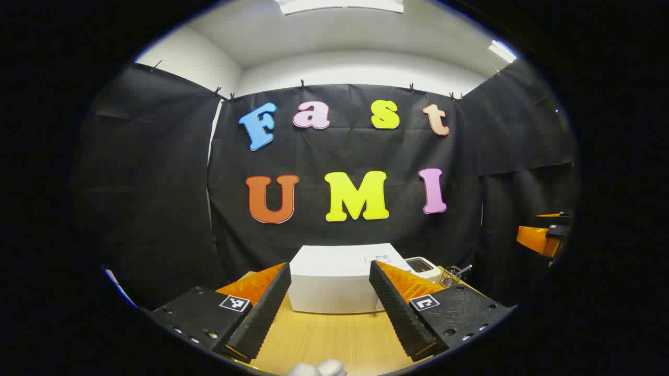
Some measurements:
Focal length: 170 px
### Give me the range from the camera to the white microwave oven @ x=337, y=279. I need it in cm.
Roughly 41.4 centimeters.

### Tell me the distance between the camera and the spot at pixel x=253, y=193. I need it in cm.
Roughly 85.2 centimeters.

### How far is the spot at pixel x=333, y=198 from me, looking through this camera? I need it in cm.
Roughly 88.0 centimeters.

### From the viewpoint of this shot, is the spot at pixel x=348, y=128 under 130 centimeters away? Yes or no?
Yes.

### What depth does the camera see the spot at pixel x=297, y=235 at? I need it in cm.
Roughly 84.8 centimeters.

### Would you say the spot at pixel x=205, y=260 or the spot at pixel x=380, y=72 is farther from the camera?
The spot at pixel x=380, y=72.

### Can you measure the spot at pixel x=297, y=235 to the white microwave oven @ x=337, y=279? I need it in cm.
Roughly 47.9 centimeters.

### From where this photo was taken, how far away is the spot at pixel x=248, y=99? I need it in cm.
Roughly 90.1 centimeters.

